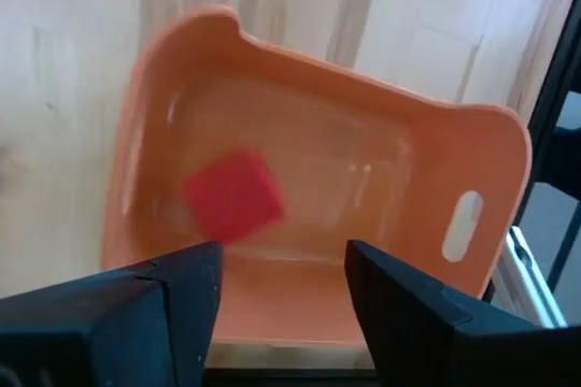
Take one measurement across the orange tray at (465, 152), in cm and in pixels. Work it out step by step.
Physical span: about 11.9 cm
Opposite edges: (254, 341), (350, 71)
Span in pixels = sqrt((350 - 254)^2 + (341 - 71)^2) = 287 px
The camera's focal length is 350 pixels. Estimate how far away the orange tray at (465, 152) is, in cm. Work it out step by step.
Distance from the camera = focal length * physical span / span in pixels = 350 * 11.9 / 287 = 14.5 cm
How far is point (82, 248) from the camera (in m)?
0.17
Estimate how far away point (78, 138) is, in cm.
15.4
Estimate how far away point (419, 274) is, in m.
0.08
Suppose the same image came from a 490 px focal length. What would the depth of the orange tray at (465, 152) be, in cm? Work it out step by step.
Distance from the camera = focal length * physical span / span in pixels = 490 * 11.9 / 287 = 20.3 cm
